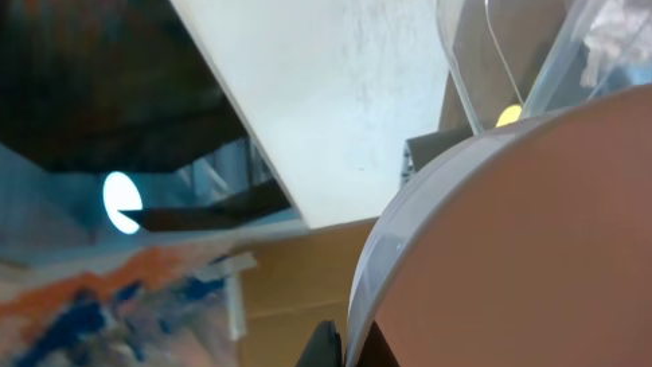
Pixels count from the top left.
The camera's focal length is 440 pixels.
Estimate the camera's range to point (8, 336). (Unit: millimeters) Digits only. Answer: 1167
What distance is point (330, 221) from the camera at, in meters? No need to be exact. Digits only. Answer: 1.32
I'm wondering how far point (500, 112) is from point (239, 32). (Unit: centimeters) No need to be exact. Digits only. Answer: 42
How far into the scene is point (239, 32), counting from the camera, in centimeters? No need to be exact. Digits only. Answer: 58
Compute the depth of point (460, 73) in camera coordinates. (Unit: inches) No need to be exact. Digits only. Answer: 11
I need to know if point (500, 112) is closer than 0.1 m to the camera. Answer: no
